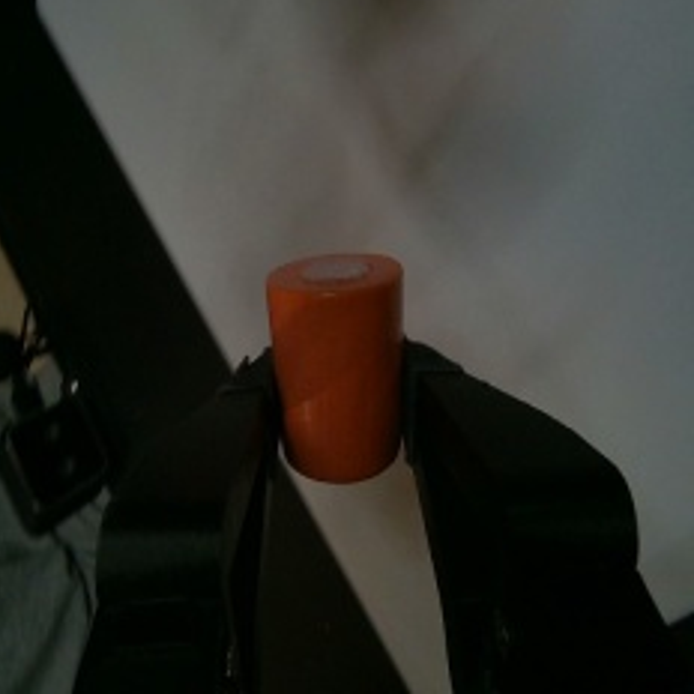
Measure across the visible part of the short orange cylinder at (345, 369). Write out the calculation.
True span: about 2.8 cm
Endpoints: (276, 369), (399, 369)
Span in pixels = 399 - 276 = 123 px
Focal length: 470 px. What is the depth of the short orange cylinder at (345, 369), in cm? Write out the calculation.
Distance from the camera = focal length * true span / span in pixels = 470 * 2.8 / 123 = 10.7 cm
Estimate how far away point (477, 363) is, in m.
0.178
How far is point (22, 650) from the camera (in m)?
0.486
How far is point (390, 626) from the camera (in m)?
0.205
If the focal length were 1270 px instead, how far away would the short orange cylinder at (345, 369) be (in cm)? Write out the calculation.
Distance from the camera = focal length * true span / span in pixels = 1270 * 2.8 / 123 = 28.9 cm
